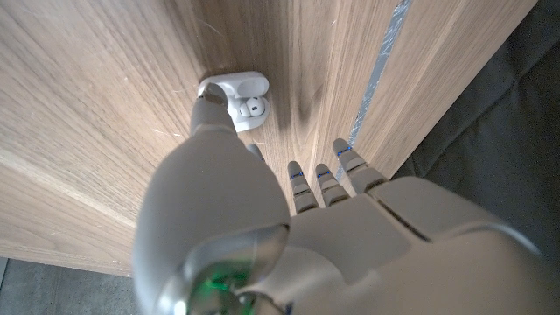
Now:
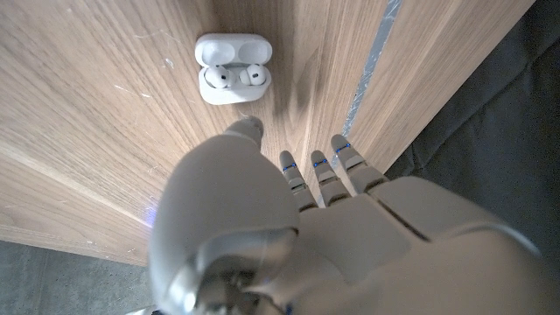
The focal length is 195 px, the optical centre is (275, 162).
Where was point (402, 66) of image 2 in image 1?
[398, 90]
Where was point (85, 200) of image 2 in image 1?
[116, 224]
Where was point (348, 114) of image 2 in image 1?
[351, 133]
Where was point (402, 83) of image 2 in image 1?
[399, 103]
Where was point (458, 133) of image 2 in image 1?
[455, 144]
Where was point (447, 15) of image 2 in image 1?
[436, 46]
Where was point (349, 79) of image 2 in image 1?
[350, 105]
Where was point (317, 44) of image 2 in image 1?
[321, 81]
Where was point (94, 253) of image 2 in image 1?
[117, 271]
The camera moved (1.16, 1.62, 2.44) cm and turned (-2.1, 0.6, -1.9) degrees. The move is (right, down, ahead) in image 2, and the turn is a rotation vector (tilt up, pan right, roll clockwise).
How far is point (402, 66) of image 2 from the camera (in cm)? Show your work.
Match in image 1: (398, 90)
Lens distortion: small, but non-square pixels can throw off triangulation
Depth ≈ 26.6 cm
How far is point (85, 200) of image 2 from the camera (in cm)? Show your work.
Match in image 1: (116, 224)
Lens distortion: small
With the camera's turn undone = (116, 224) rotated by (2.1, -0.6, 1.9) degrees = (112, 211)
Disparity in x = 112 - 85 = 27 px
Pixels from centre = 112 - 275 = -163 px
Depth = (focal length * move right - pixels from centre * move ahead) / disparity = (195 * 1.16 - (-163) * 2.44) / 27 = (226.2 - (-397.72)) / 27 = 623.92 / 27 = 23.1 cm
